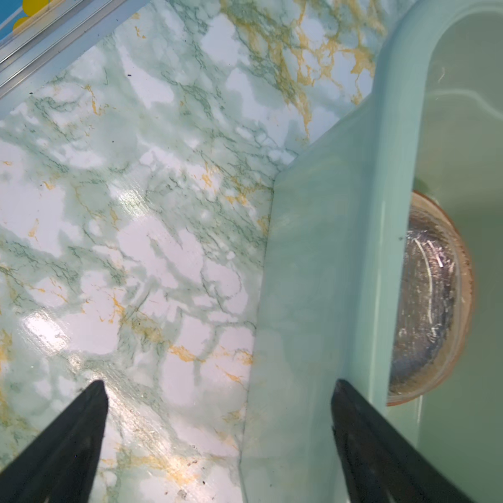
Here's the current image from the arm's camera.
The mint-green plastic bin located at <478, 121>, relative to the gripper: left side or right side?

Right.

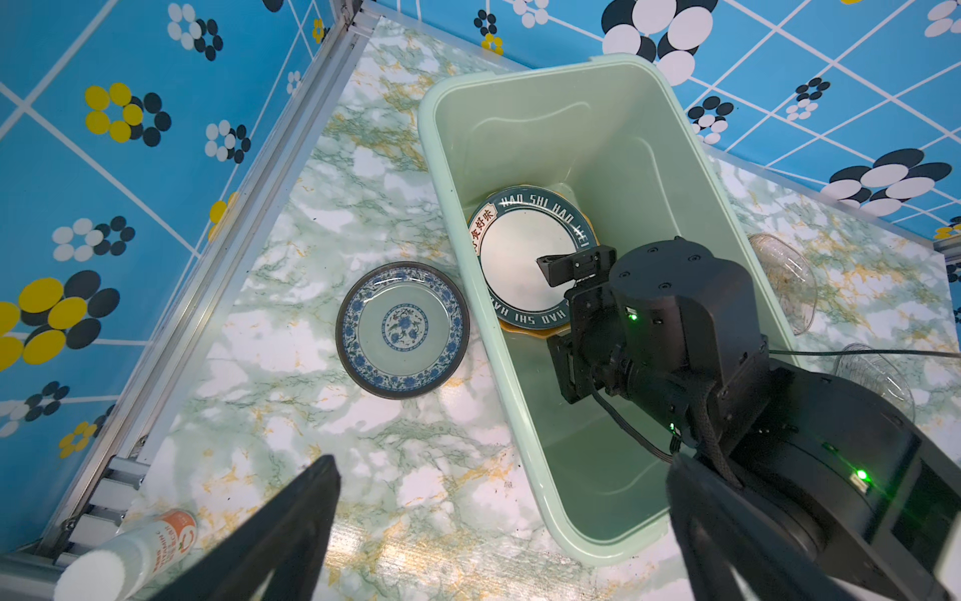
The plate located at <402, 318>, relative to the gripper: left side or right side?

Left.

